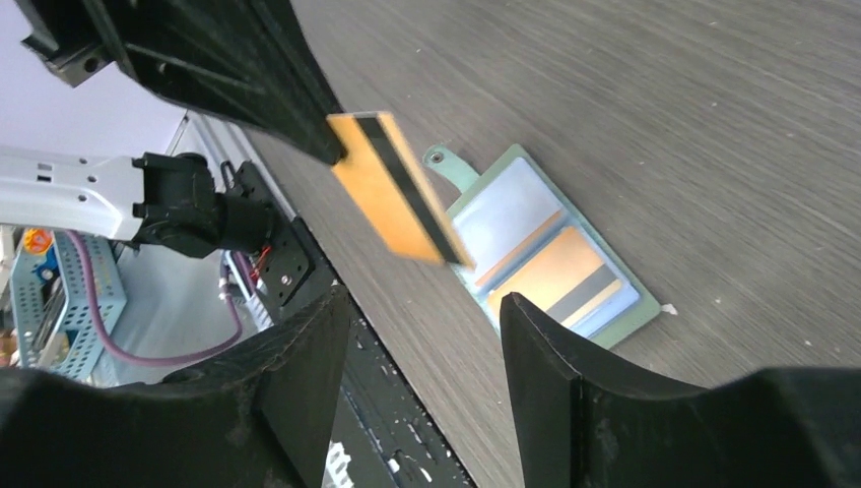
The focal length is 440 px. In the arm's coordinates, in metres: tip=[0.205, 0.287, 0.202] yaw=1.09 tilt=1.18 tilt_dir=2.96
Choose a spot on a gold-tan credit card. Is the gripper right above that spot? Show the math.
Gold-tan credit card: pixel (378, 172)
Going straight down, the gripper lands at: (583, 315)
Gap right in the picture: about -0.025 m
Gap up in the picture: about 0.049 m
Picture right, in the arm's axes = (cos(yaw), sin(yaw)) = (cos(1.09), sin(1.09)) = (0.462, 0.887)
Picture up, in the arm's axes = (-sin(yaw), cos(yaw)) = (-0.887, 0.462)
Move = gap right * picture right + gap up * picture up = -0.025 * (0.462, 0.887) + 0.049 * (-0.887, 0.462) = (-0.055, 0.000) m
Target = tip + move = (0.205, 0.287) + (-0.055, 0.000) = (0.150, 0.287) m
Length of the move = sqrt((-0.055)^2 + 0.000^2) = 0.055 m
Lined up (within 0.02 m)? 0.055 >= 0.02, so no
